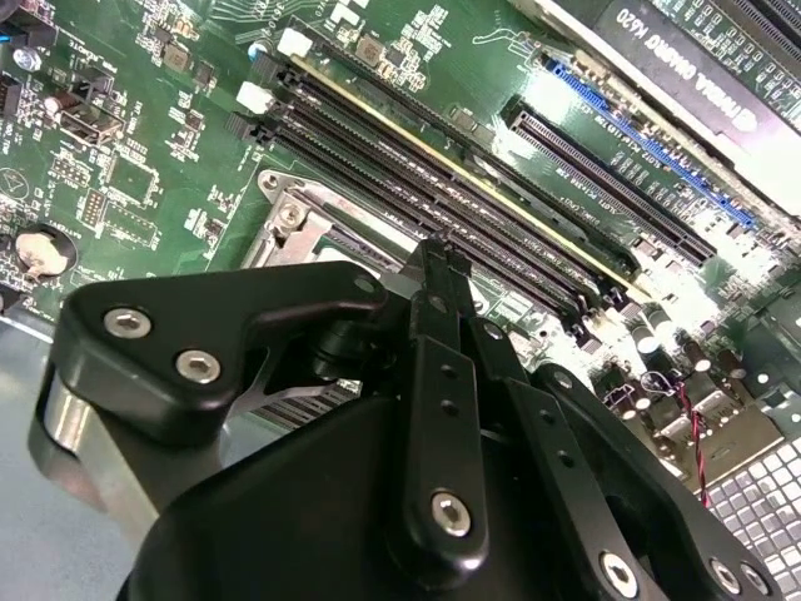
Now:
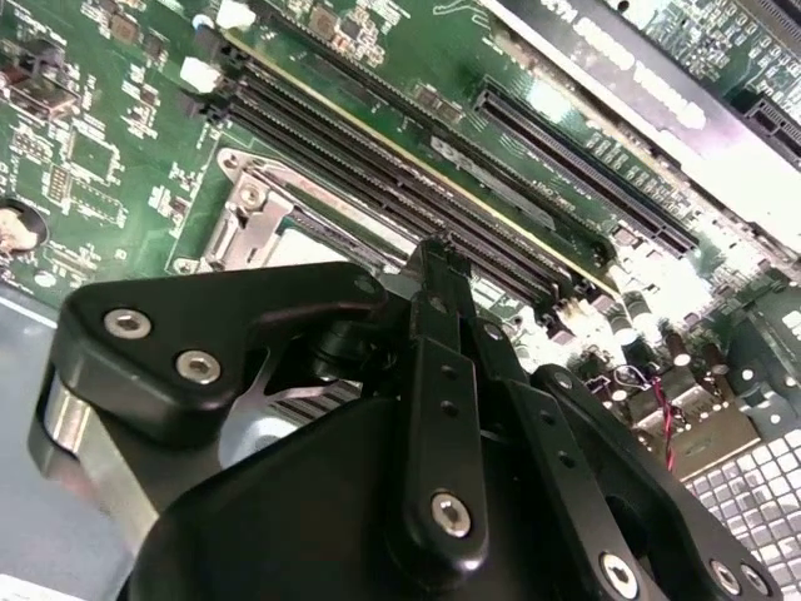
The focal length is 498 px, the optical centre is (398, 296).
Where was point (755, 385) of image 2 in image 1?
[771, 387]
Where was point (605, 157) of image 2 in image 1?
[627, 173]
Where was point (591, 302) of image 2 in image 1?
[619, 310]
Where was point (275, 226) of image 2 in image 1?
[313, 245]
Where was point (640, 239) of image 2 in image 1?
[659, 251]
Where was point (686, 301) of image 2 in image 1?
[702, 309]
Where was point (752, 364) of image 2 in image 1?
[767, 368]
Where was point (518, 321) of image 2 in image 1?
[544, 333]
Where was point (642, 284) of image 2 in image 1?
[661, 294]
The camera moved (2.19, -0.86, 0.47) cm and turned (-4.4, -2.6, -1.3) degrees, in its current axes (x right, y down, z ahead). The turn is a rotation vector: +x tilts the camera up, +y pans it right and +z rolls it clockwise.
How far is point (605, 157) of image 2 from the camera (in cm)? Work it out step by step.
Same point in image 1: (627, 173)
Lens distortion: small
With the camera's turn undone = (627, 173) rotated by (4.4, 2.6, 1.3) degrees = (664, 134)
Parallax in x = 664 - 605 = 59 px
Pixels from centre = 664 - 398 = 266 px
Depth = (focal length · move right - pixels from centre · move ahead) / parallax = (498 · 2.19 - 266 · 0.47) / 59 = (1090.62 - 125.02) / 59 = 965.6 / 59 = 16.4 cm
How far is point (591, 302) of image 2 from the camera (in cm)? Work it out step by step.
Same point in image 1: (619, 310)
Lens distortion: small
With the camera's turn undone = (619, 310) rotated by (4.4, 2.6, 1.3) degrees = (647, 277)
Parallax in x = 647 - 591 = 56 px
Pixels from centre = 647 - 398 = 249 px
Depth = (focal length · move right - pixels from centre · move ahead) / parallax = (498 · 2.19 - 249 · 0.47) / 56 = (1090.62 - 117.03) / 56 = 973.59 / 56 = 17.4 cm
